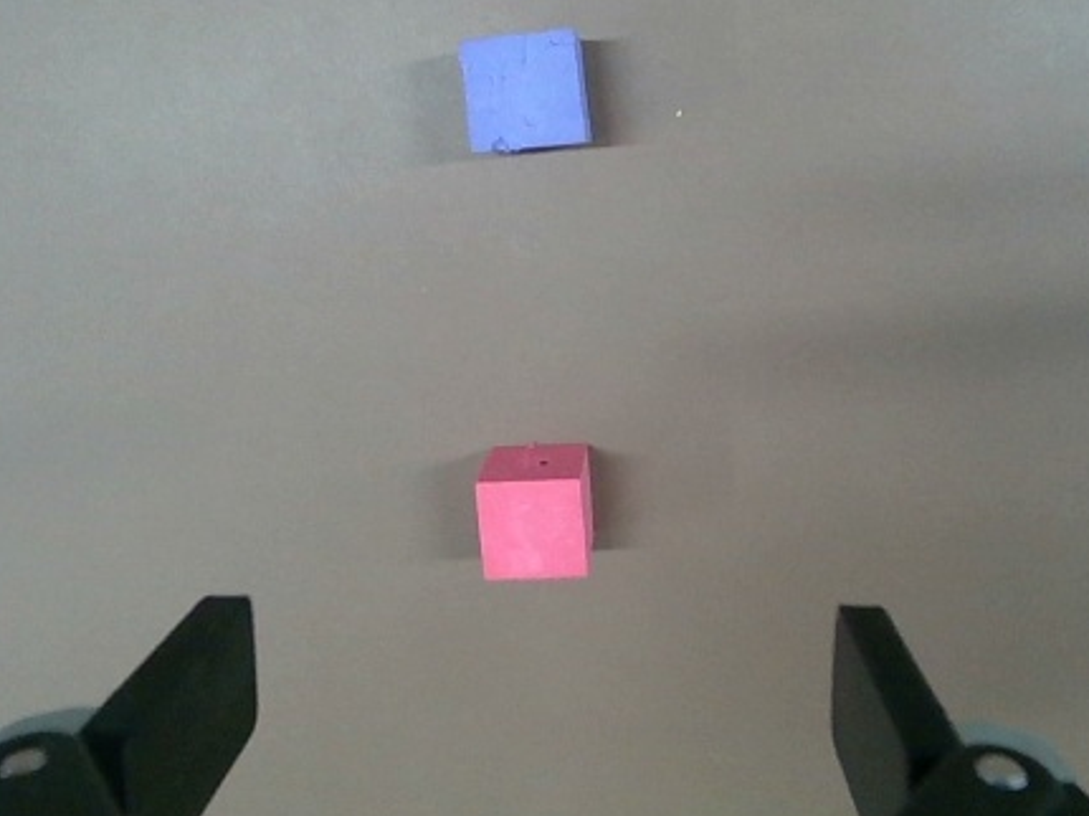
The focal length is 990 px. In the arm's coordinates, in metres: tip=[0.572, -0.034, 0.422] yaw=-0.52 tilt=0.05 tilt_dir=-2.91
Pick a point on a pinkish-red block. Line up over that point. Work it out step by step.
Pinkish-red block: pixel (535, 518)
Where the gripper would land: (619, 304)
Gap right in the picture ≈ -0.048 m
Gap up in the picture ≈ -0.114 m
Picture right, in the arm's axes = (cos(yaw), sin(yaw)) = (cos(-0.52), sin(-0.52)) = (0.868, -0.497)
Picture up, in the arm's axes = (-sin(yaw), cos(yaw)) = (0.497, 0.868)
Move = gap right × picture right + gap up × picture up = -0.048 × (0.868, -0.497) + (-0.114) × (0.497, 0.868) = (-0.098, -0.075) m
New position = tip + move = (0.572, -0.034) + (-0.098, -0.075) = (0.474, -0.109) m
Length of the move = √((-0.098)² + (-0.075)²) = 0.123 m
Already lined up (within 0.02 m)? 0.123 ≥ 0.02, so no
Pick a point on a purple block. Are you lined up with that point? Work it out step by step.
Purple block: pixel (525, 77)
Where the gripper would land: (619, 304)
Gap right in the picture ≈ -0.045 m
Gap up in the picture ≈ 0.129 m
Picture right, in the arm's axes = (cos(yaw), sin(yaw)) = (cos(-0.52), sin(-0.52)) = (0.868, -0.497)
Picture up, in the arm's axes = (-sin(yaw), cos(yaw)) = (0.497, 0.868)
Move = gap right × picture right + gap up × picture up = -0.045 × (0.868, -0.497) + 0.129 × (0.497, 0.868) = (0.025, 0.134) m
New position = tip + move = (0.572, -0.034) + (0.025, 0.134) = (0.597, 0.100) m
Length of the move = √(0.025² + 0.134²) = 0.136 m
Lined up (within 0.02 m)? 0.136 ≥ 0.02, so no
